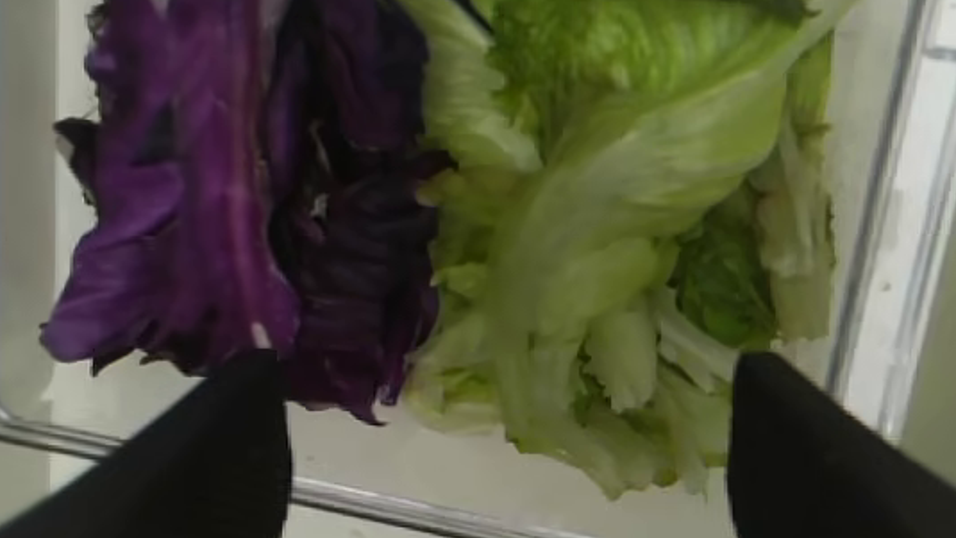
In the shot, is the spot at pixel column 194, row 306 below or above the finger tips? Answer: Above.
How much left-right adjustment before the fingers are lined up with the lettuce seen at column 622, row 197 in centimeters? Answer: 2.3 cm to the right.
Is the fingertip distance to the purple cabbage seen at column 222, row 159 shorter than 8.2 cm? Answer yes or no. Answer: No.
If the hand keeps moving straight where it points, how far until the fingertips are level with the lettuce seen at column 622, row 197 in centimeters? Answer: 5.9 cm.
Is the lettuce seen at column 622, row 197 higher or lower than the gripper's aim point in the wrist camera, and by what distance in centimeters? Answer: 0.8 cm up.
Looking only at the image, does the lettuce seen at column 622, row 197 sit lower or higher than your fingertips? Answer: Higher.
